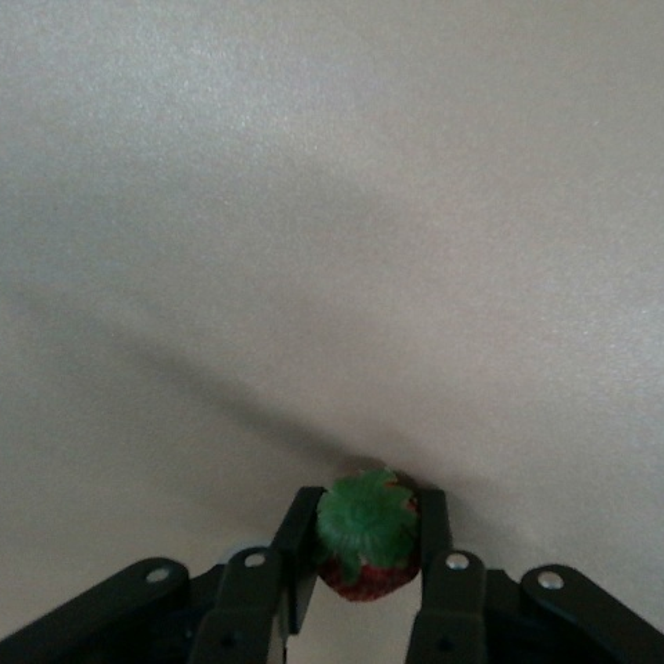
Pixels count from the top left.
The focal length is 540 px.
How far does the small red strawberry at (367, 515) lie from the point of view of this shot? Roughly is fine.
I'd estimate 13 centimetres.
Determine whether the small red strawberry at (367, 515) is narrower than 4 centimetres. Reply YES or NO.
YES
